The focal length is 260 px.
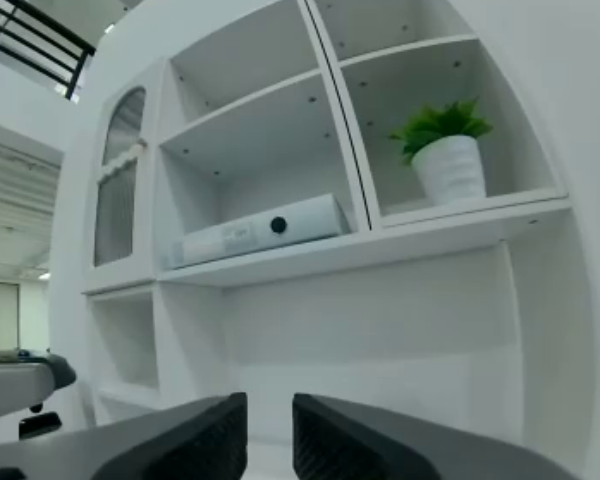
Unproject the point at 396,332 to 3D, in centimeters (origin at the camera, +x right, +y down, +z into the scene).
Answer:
(21.6, 20.0, 53.9)

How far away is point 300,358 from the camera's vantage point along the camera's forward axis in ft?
1.932

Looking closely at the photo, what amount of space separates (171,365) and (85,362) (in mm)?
881

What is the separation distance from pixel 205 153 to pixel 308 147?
10.32 inches

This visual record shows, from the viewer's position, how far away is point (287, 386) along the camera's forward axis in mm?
580

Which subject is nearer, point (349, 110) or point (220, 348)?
point (349, 110)

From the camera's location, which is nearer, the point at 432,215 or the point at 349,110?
the point at 432,215

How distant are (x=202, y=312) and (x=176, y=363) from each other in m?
0.146

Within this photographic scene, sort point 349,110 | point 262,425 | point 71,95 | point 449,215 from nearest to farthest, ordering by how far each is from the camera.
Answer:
1. point 449,215
2. point 349,110
3. point 262,425
4. point 71,95

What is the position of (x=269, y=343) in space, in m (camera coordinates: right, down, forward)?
(-0.076, 0.262, 0.622)

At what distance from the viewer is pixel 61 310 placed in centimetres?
102.4

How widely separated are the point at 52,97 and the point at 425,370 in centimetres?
266.0

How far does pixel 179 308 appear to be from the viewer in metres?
0.508

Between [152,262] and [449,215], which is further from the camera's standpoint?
[152,262]

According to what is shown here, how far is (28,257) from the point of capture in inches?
114.79

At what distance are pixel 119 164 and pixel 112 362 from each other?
0.532m

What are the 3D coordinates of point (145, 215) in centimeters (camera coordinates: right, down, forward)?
(-32.3, -5.7, 49.3)

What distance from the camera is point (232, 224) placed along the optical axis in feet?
1.387

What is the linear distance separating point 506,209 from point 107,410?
3.031 ft

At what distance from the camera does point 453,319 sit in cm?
50.8

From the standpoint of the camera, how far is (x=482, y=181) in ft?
1.130

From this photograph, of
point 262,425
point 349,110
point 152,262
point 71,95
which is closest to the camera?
point 349,110

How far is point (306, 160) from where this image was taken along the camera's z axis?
69.1 centimetres
